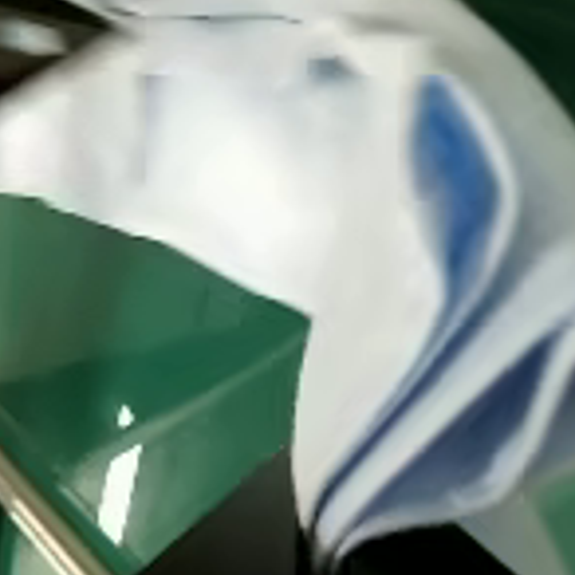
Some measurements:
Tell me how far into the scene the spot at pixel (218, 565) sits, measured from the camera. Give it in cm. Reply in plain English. Its depth is about 11.5 cm.
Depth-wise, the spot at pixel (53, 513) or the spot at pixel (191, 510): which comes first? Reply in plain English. The spot at pixel (191, 510), by the look of it.
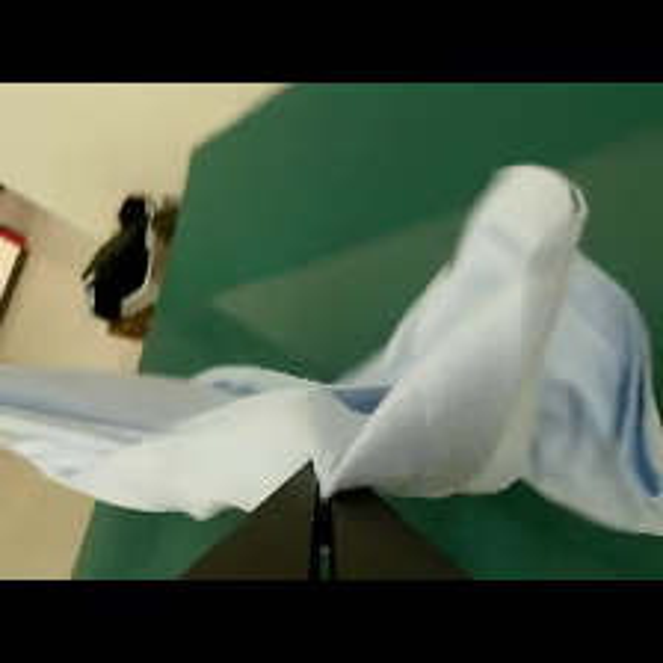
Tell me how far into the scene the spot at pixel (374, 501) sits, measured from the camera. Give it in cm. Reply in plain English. Its depth is about 13.9 cm.
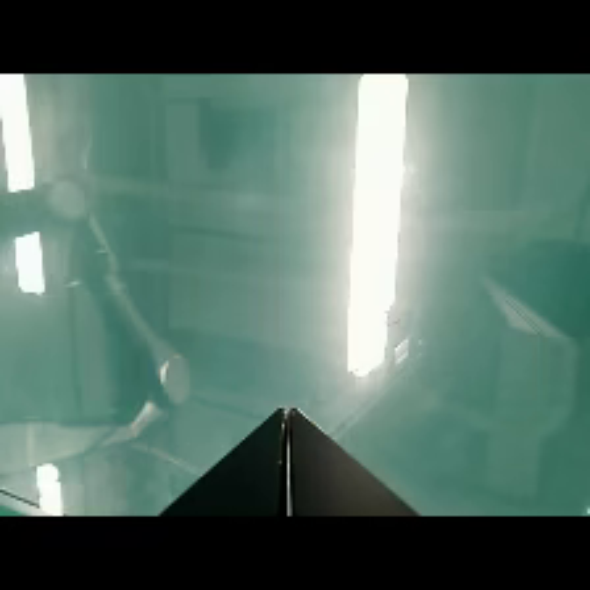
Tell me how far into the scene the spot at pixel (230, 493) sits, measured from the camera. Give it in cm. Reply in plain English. Its depth is about 11.6 cm.
